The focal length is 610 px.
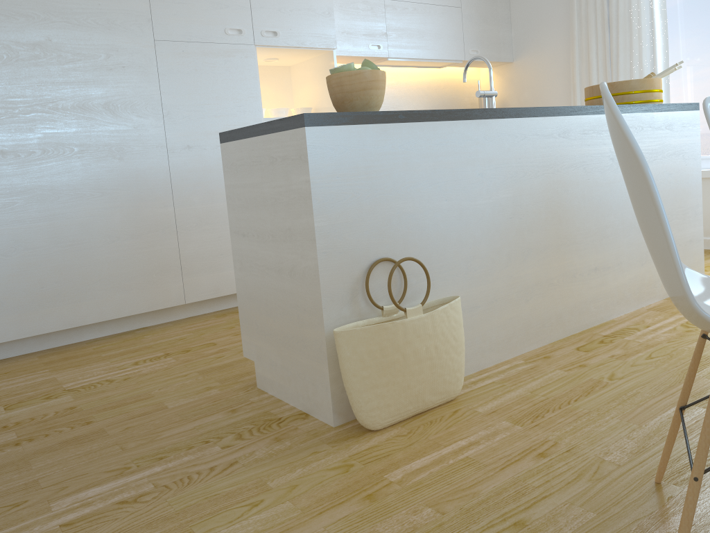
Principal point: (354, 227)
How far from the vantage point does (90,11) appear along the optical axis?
311 cm

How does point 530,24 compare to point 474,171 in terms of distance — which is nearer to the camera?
point 474,171

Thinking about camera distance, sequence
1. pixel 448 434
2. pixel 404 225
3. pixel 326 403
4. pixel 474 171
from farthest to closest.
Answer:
1. pixel 474 171
2. pixel 404 225
3. pixel 326 403
4. pixel 448 434

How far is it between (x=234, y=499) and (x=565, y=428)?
923mm

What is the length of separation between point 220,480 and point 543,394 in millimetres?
1040

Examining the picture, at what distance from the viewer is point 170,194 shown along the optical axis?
3.38m

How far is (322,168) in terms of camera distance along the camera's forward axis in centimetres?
182

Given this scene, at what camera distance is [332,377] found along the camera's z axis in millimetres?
1866

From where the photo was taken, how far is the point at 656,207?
99cm

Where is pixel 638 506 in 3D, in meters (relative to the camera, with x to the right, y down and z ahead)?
(0.61, 0.60, 1.33)

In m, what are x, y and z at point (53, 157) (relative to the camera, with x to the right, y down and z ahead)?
(-1.49, -0.35, 3.03)

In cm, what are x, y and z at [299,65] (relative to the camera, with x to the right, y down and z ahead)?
(-39, -115, 435)

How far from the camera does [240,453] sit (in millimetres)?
1754

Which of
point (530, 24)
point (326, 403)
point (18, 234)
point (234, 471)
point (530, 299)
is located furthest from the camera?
point (530, 24)

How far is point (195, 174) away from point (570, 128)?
2020 mm

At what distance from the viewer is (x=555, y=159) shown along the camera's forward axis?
2476 mm

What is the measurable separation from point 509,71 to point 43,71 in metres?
3.78

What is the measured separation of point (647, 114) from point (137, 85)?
8.41ft

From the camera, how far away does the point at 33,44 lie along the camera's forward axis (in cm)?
296

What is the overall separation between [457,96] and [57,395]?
414 cm

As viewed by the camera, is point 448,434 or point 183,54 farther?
point 183,54

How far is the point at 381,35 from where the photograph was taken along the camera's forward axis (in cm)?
446

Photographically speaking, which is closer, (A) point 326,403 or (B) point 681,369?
(A) point 326,403
